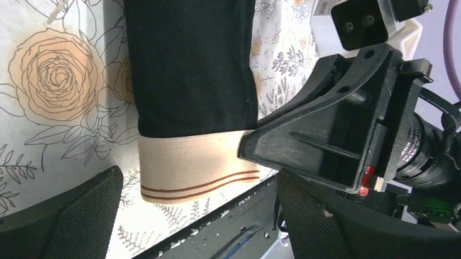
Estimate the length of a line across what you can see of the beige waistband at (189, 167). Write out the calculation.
Actual size ~ 6.9 cm
Edges: (140, 171), (255, 164)
Apparent size = sqrt((255 - 140)**2 + (171 - 164)**2) = 115 px
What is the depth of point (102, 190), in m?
0.120
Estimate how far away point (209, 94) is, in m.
0.142
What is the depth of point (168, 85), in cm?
13.5
